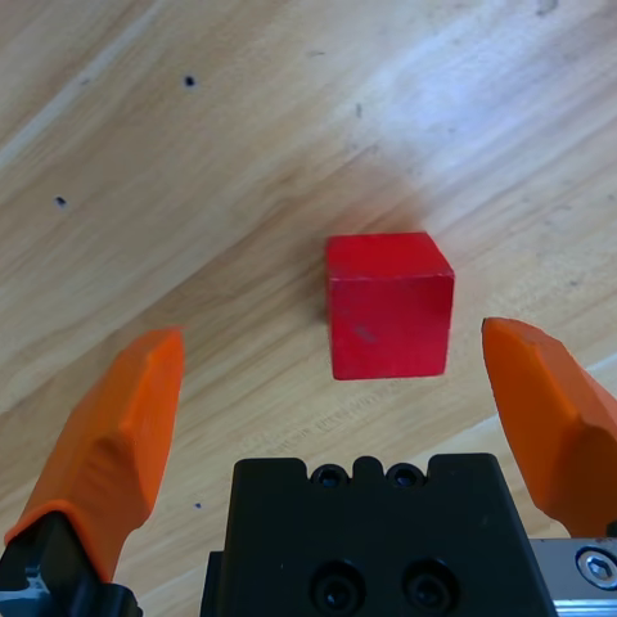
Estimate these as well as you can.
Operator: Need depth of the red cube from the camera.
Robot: 166 millimetres.
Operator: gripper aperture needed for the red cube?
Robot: 41 millimetres.
